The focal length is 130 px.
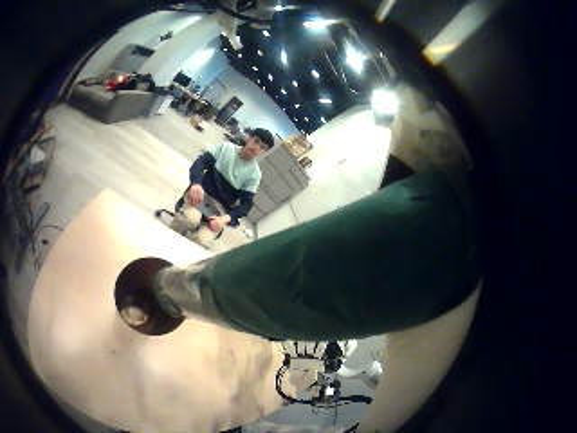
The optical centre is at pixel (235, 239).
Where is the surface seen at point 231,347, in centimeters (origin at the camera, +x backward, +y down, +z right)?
(-44.5, 42.4, -2.6)

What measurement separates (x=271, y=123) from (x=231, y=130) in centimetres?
208.8

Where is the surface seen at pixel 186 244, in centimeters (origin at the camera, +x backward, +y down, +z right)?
(-54.3, 1.7, -21.7)

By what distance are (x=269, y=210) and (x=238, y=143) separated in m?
2.510

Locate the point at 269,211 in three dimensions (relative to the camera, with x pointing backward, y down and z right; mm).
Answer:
(-2509, -544, 598)

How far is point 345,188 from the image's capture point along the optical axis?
4.762ft

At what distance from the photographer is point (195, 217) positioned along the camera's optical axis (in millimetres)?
747

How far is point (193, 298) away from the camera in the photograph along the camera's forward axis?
80 millimetres

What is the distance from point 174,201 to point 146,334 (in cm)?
171.1

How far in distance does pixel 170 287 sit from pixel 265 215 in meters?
2.581

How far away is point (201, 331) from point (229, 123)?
6.269 meters

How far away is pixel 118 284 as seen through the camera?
12.3 cm

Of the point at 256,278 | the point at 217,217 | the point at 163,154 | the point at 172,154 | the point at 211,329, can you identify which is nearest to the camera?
the point at 256,278

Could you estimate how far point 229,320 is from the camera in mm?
61

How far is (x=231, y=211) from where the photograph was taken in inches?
39.56

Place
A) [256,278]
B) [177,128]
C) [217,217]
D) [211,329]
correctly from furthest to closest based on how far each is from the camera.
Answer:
[177,128]
[217,217]
[211,329]
[256,278]

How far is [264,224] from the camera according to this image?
8.023 feet

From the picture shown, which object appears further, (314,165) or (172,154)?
(314,165)

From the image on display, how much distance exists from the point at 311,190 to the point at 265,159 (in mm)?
884

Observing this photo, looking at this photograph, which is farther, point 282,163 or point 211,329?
point 282,163

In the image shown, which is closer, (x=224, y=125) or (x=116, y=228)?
(x=116, y=228)

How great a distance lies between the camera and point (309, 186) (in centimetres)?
204.3

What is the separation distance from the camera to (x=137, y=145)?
144.3 cm
